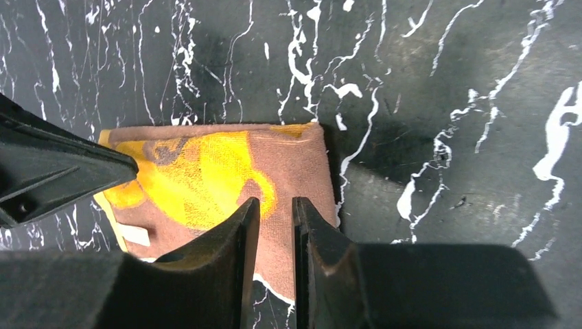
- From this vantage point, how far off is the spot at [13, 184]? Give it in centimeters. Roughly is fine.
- I'd estimate 19 centimeters.
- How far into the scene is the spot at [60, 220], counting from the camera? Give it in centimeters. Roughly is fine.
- 41 centimeters.
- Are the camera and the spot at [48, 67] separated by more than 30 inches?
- No.
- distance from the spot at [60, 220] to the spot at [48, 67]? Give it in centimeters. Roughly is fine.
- I get 21 centimeters.
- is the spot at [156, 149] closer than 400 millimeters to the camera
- Yes.
